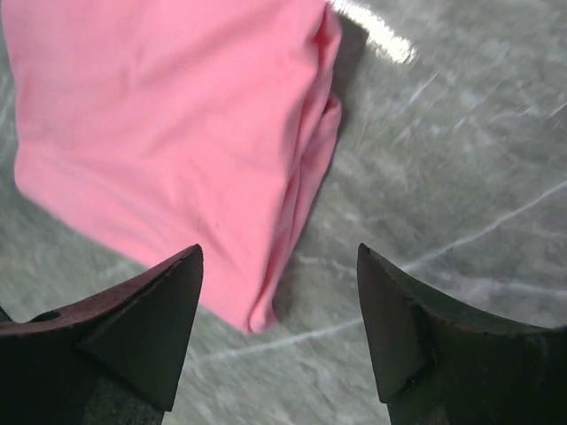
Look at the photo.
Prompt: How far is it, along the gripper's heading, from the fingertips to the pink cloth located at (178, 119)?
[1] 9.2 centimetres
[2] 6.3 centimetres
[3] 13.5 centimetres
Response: [1] 9.2 centimetres

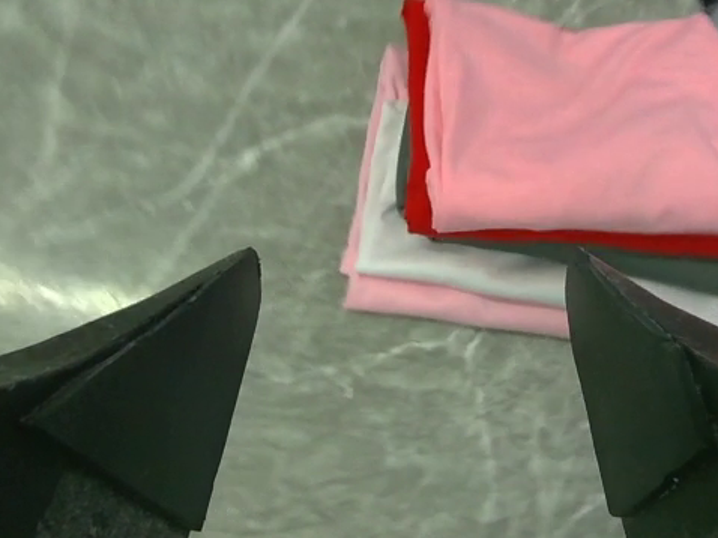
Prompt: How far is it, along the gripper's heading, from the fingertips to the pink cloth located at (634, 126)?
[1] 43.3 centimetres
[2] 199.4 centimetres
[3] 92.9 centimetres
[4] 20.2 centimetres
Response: [4] 20.2 centimetres

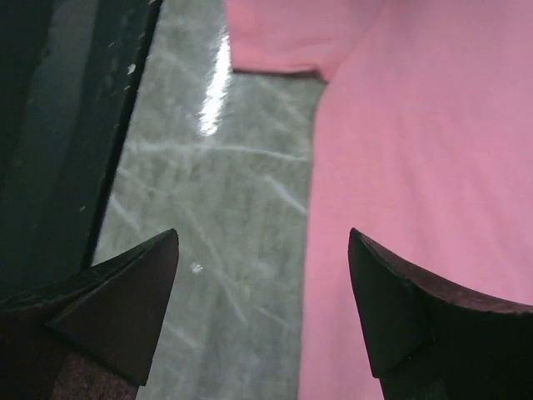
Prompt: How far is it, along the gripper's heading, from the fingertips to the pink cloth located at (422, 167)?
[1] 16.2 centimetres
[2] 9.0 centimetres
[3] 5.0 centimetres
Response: [2] 9.0 centimetres

